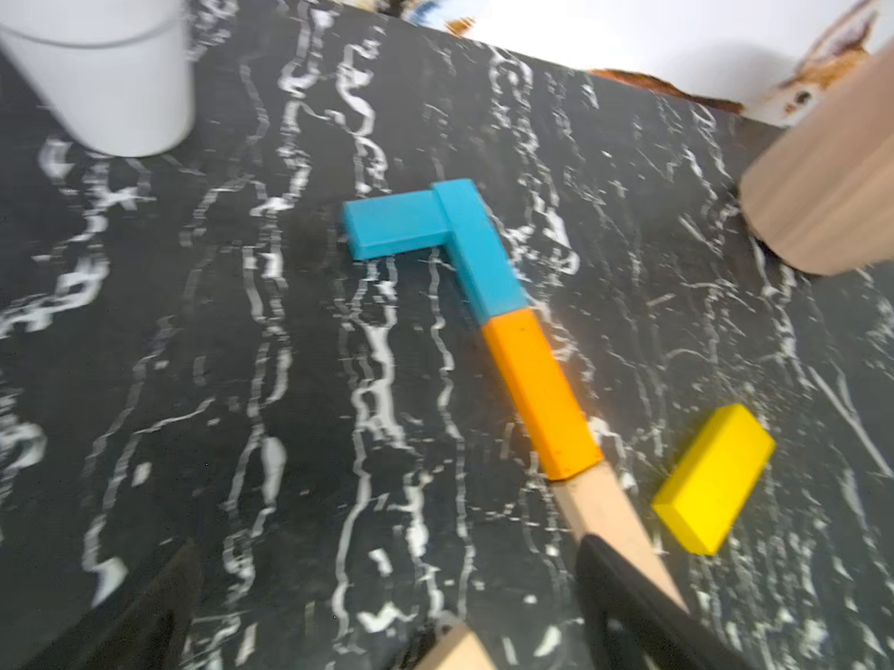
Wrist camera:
**Question:** gripper pushed 3 inches where it points... still short of the teal head bar at column 391, row 228? Reply YES or NO.
**Answer:** YES.

